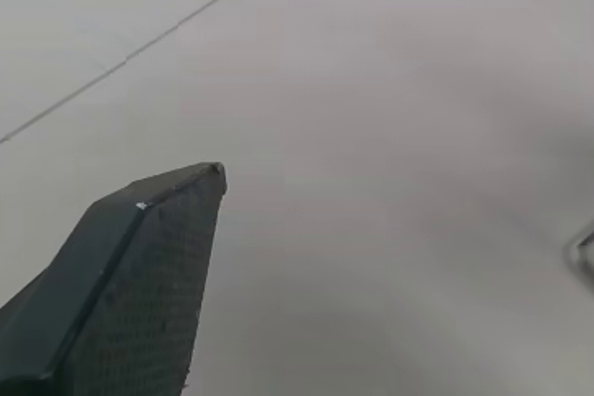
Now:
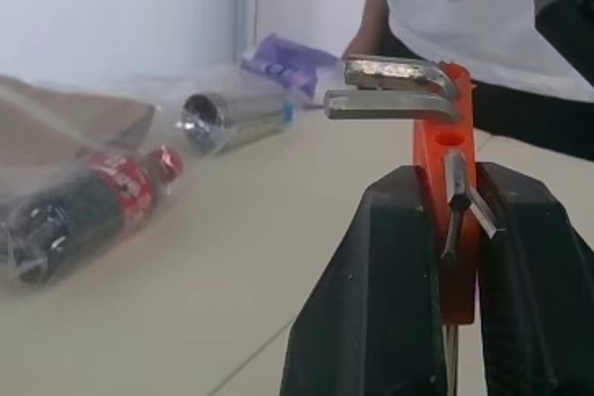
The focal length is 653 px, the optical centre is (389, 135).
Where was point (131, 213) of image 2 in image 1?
out of view
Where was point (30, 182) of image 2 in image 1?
out of view
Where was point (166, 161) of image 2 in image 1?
out of view
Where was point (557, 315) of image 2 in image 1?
on the gripper
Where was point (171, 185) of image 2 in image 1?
out of view
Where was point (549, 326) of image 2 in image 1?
on the gripper
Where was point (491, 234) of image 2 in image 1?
on the gripper
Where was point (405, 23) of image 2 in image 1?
out of view
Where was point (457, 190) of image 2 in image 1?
on the gripper
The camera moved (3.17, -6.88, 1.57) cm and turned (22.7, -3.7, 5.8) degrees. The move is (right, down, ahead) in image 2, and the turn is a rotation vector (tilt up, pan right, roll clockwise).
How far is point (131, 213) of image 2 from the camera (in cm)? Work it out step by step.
In image 1: out of view, so can't triangulate
Depth by eye ≈ 46.4 cm
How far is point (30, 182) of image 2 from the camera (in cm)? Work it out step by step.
In image 1: out of view, so can't triangulate
Depth by eye ≈ 43.8 cm
